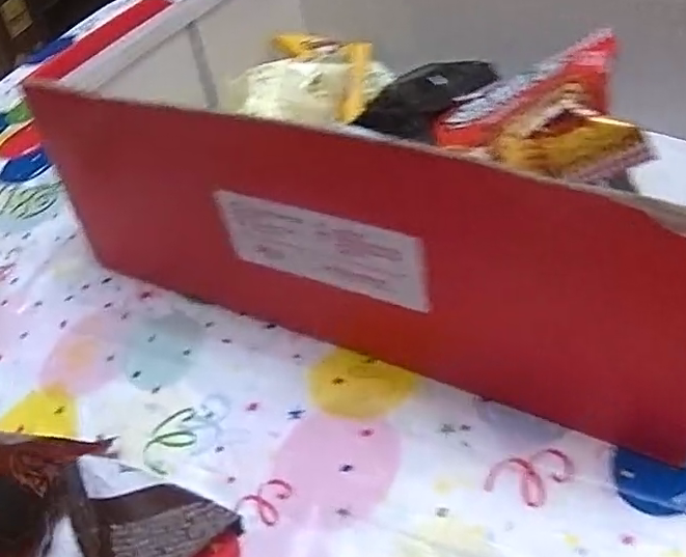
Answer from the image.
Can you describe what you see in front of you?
A red box with a pale interior sits on a white tablecloth printed with colorful balloons, streamers and confetti. Several snack-like packets in yellow, black, red and other colors poke up inside it. A dark brown and white wrapper is in the lower left corner, outside the box.
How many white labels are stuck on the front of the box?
There is one white label on the front of the box.
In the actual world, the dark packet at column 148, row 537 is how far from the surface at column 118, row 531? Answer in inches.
0.4 in
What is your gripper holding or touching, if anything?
No gripper is visible, so I can't tell.
